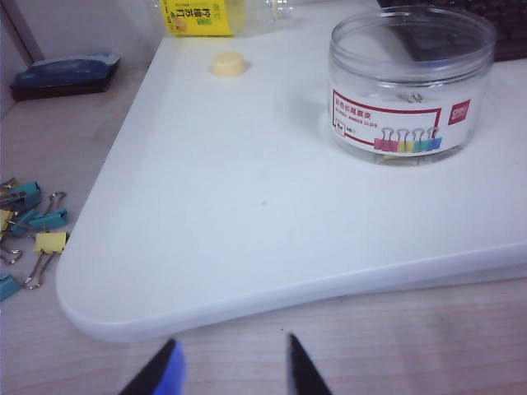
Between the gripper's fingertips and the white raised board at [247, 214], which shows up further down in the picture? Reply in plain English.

The gripper's fingertips are further down in the picture.

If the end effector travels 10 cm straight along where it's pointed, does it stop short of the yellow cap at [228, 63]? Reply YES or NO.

YES

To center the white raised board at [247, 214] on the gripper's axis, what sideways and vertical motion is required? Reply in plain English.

The in-plane displacement from the gripper axis to the white raised board at [247, 214] amounts to 0.6 cm to the left and 4.0 cm down.

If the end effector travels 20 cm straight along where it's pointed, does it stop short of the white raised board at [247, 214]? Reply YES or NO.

NO

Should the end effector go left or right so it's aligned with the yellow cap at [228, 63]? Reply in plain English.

From the hand's current position, the yellow cap at [228, 63] is to the left.

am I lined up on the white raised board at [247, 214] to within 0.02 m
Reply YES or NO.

NO

